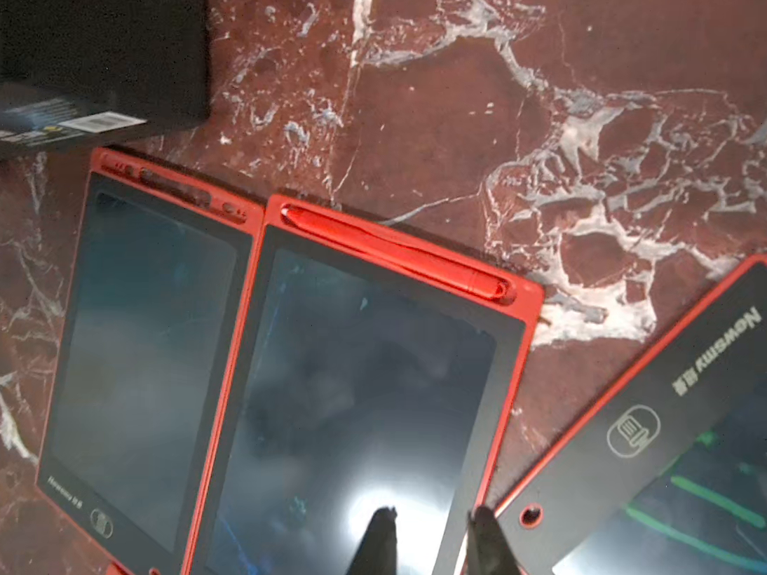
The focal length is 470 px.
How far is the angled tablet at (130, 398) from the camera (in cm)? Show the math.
Real span ≈ 22.2 cm
Opposite edges: (98, 543), (181, 174)
Apparent span = sqrt((181 - 98)^2 + (543 - 174)^2) = 378 px
Depth = focal length * real span / apparent span = 470 * 22.2 / 378 = 27.6 cm
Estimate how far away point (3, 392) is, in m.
0.34
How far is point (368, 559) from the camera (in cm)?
7.9
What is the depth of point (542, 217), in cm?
19.1
